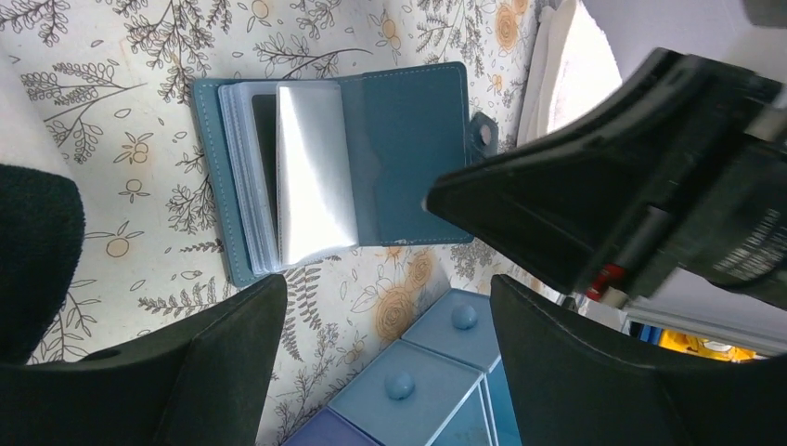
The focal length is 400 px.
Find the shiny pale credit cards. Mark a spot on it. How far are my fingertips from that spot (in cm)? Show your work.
Where the fingertips would meet: at (389, 277), depth ~ 14.9 cm
Shiny pale credit cards: at (311, 172), depth ~ 21.2 cm
Ahead = object depth - fingertip depth = 21.2 - 14.9 = 6.3 cm
Right of the fingertips ~ -4.3 cm
Down from the fingertips ~ -4.8 cm
Distance = sqrt(ahead**2 + right**2 + down**2) = sqrt(6.3**2 + (-4.3)**2 + (-4.8)**2) = 9.0 cm
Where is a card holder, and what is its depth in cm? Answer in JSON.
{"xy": [408, 149], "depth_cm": 21.5}
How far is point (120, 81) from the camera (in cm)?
16.5
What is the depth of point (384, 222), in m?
0.234
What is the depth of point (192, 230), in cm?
19.3
